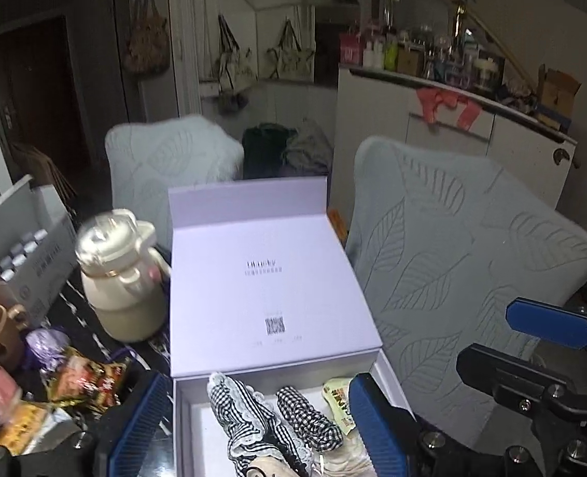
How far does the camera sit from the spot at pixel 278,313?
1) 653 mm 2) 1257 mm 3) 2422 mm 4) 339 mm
4) 339 mm
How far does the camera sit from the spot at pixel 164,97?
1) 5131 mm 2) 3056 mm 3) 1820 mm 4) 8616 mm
3) 1820 mm
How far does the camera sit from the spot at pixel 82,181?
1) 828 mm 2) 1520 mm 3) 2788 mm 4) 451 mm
3) 2788 mm
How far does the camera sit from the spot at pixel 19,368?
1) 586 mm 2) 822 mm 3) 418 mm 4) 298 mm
4) 298 mm
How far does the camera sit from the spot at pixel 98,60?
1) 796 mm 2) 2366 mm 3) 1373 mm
2) 2366 mm
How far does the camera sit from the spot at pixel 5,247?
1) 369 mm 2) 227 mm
1) 369 mm
